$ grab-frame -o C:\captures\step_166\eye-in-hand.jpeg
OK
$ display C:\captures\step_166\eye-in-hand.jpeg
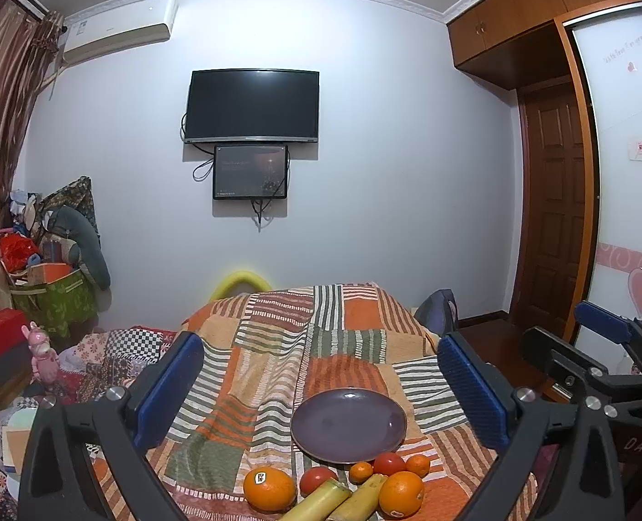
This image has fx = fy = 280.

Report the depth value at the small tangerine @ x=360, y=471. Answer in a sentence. Its depth is about 29.6 cm.
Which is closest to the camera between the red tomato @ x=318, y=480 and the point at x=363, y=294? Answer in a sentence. The red tomato @ x=318, y=480 is nearer the lens.
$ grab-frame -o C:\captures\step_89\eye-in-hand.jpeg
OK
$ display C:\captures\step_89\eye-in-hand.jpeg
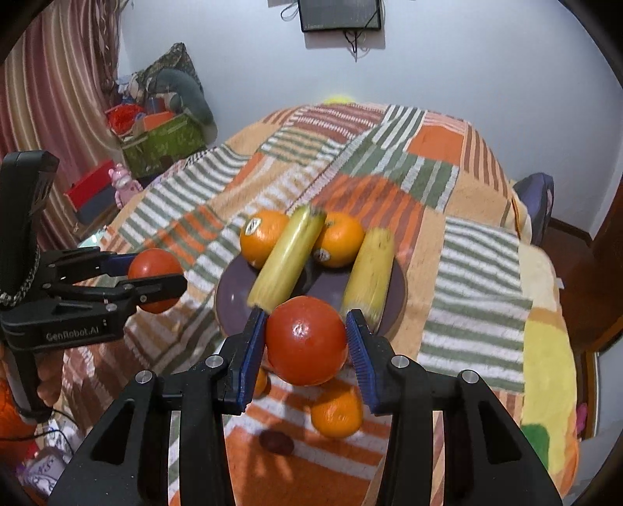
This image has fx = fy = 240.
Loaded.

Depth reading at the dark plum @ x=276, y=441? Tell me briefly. About 13.4 cm from the camera.
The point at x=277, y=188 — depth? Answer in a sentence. The depth is 34.8 cm.
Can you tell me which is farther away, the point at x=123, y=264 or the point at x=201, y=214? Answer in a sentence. The point at x=201, y=214 is deeper.
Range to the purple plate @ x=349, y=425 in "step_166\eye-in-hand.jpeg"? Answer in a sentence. The depth is 42.0 cm.
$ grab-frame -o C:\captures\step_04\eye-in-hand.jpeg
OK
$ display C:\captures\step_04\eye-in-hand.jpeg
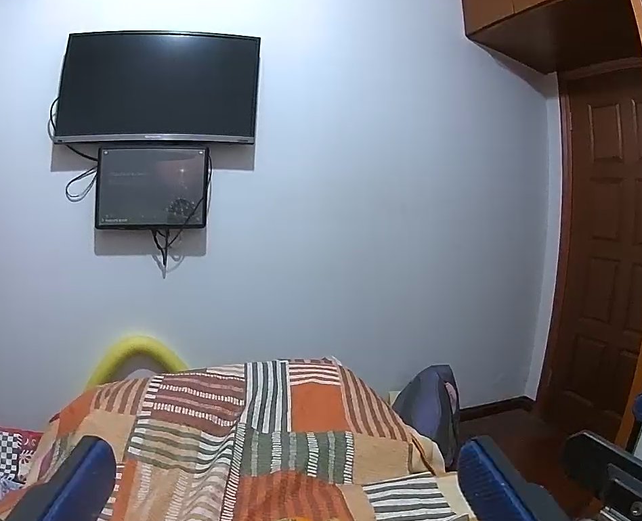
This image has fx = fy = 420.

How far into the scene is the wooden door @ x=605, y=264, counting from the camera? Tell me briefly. Estimated at 178.2 cm.
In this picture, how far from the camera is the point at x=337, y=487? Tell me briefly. 58.7 cm or so.
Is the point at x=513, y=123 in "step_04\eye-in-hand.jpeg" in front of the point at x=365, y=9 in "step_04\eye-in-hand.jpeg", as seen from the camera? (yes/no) No
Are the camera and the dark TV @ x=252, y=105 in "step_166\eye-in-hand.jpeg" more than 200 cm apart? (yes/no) No
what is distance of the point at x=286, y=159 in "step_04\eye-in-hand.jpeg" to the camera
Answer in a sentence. It's roughly 156.1 cm from the lens.
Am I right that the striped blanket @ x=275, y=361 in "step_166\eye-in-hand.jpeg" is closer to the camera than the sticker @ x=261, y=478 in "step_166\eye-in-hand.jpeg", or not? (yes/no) No
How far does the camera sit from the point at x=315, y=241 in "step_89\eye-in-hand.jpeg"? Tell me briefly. Roughly 24.1 cm from the viewpoint.
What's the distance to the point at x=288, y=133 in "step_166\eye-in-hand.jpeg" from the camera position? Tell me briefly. 136.9 cm or so.
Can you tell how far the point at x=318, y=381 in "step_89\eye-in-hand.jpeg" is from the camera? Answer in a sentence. I'd say 10.7 cm.
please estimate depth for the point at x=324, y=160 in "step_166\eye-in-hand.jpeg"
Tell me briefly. Around 150.3 cm.
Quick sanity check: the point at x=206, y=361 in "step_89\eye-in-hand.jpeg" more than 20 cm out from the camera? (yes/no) No
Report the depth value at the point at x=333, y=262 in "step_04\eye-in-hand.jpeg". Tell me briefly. Maybe 166.6 cm.
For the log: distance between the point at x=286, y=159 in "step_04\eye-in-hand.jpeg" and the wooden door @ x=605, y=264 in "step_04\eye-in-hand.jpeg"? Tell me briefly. Somewhere around 164.5 cm.
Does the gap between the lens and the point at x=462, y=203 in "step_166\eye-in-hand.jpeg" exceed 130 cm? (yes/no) Yes
